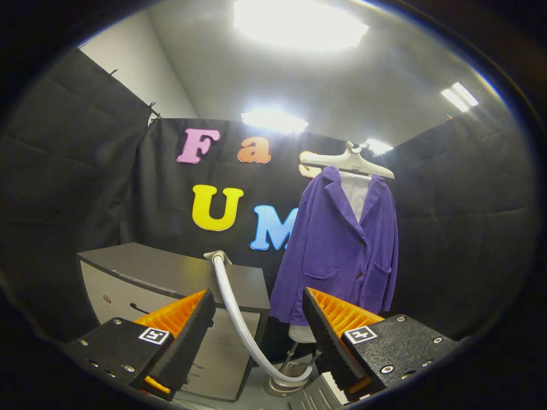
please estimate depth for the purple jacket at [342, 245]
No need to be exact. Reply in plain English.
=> It's about 55 centimetres away.
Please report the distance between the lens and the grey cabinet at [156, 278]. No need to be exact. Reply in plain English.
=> The camera is 35 centimetres from the grey cabinet at [156, 278].
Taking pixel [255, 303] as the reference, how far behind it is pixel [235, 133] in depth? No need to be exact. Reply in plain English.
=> That's about 91 centimetres.
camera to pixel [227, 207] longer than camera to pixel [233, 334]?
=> yes
